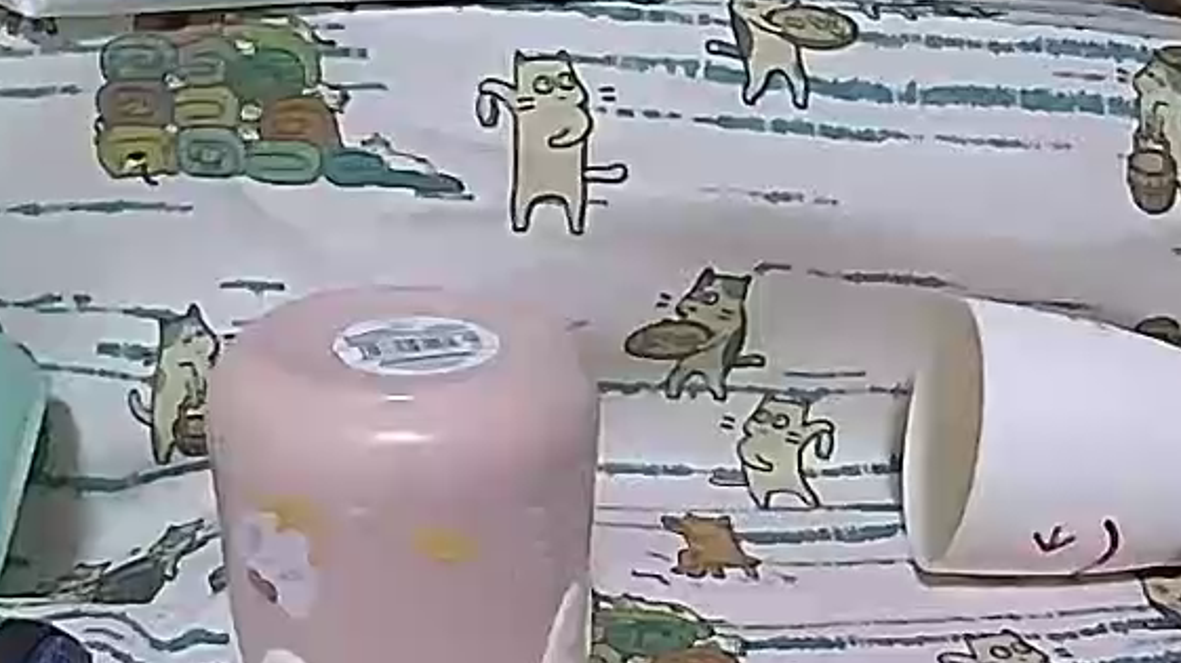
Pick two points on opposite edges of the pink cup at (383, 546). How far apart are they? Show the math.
Actual size: about 7.6 cm
Opposite edges: (224, 552), (591, 539)
Size in pixels = sqrt((591 - 224)^2 + (552 - 539)^2) = 367 px
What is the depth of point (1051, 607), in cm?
34.3
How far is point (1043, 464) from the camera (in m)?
0.325
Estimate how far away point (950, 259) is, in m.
0.390
